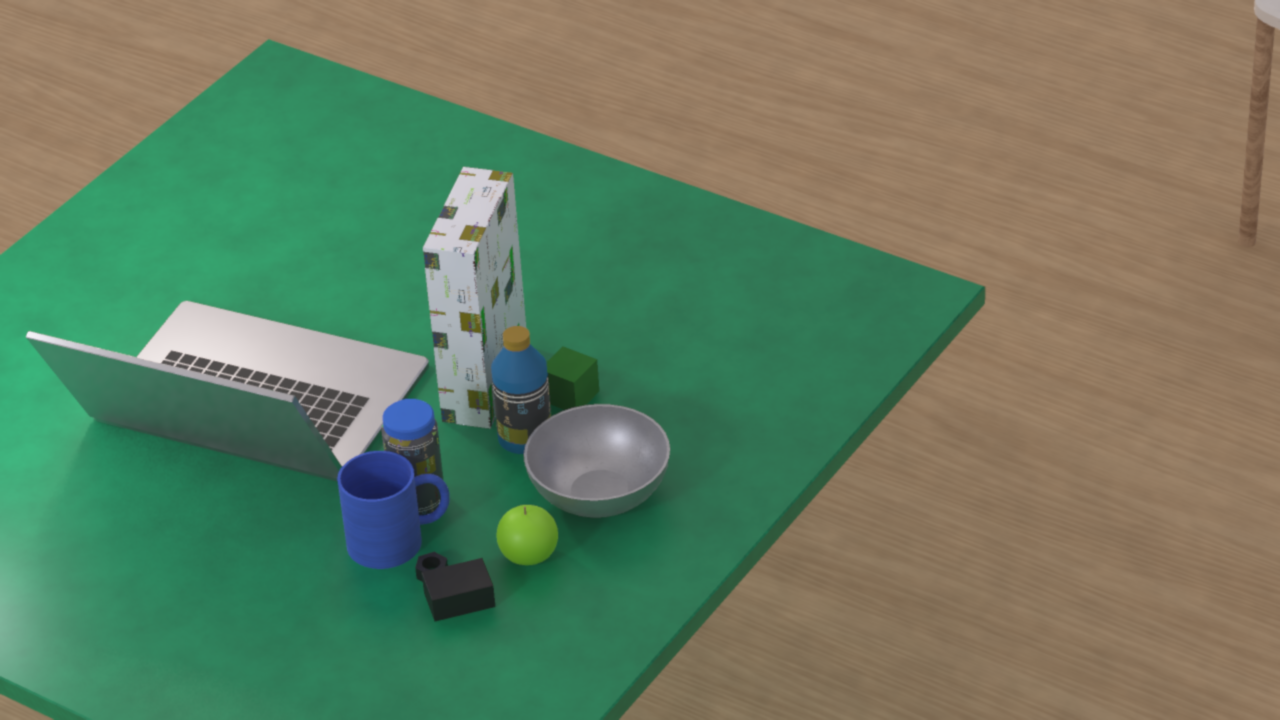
Estimate, in the real 3D scene, the distance from the cube at (572, 379) to the spot at pixel (5, 535). Use meters. No need to be exact. Answer in JSON.
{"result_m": 0.7}

Distance of the bowl at (597, 459) from camera < 2 metres? Answer in JSON.
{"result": false}

What's the distance from my viewpoint to the spot at pixel (561, 420)? Use meters. No need to be exact. Answer in JSON.
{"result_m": 3.8}

Between the spot at pixel (714, 621) and the spot at pixel (198, 333), which is nearer the lens? Answer in JSON.
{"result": "spot at pixel (198, 333)"}

distance the mug at (384, 508) and the spot at pixel (201, 320)
Use meters. No need to be exact. Answer in JSON.
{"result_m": 0.5}

Can you estimate how far the jar at (415, 445) is from the bowl at (597, 459)? Use meters. No need to be exact. Answer in JSON.
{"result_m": 0.2}

